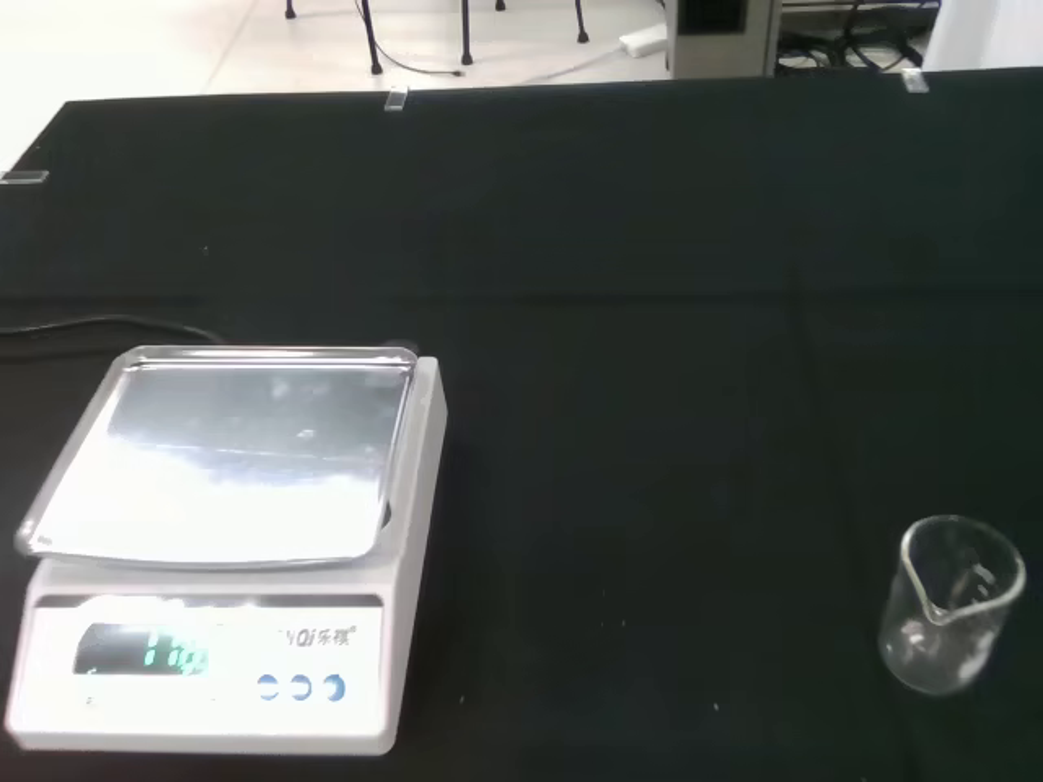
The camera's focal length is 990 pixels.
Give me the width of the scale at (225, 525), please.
approximately 198 millimeters
